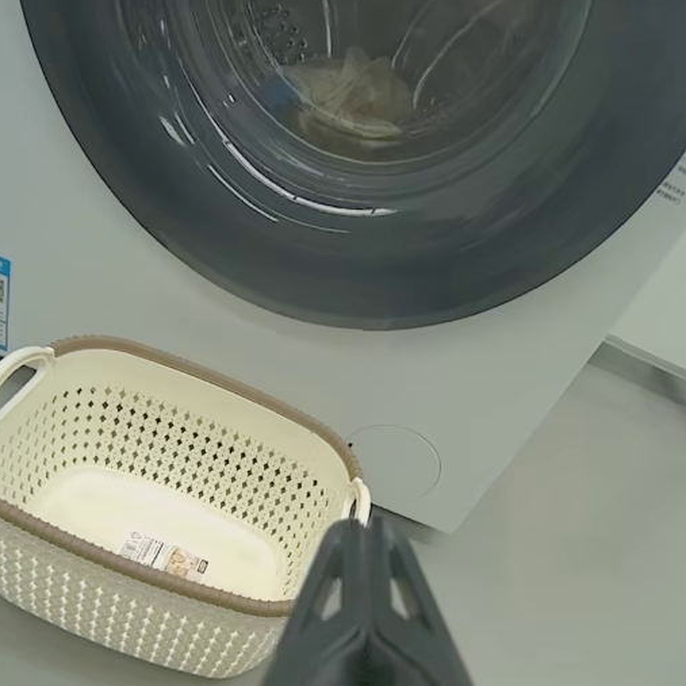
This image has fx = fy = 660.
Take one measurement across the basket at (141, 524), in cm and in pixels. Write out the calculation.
Physical span ≈ 25.1 cm
Endpoints: (92, 639), (207, 371)
Span in the image = √((207 − 92)² + (639 − 371)²) = 292 px
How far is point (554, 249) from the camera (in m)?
0.499
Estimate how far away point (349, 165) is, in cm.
56.6
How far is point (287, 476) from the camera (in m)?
0.640
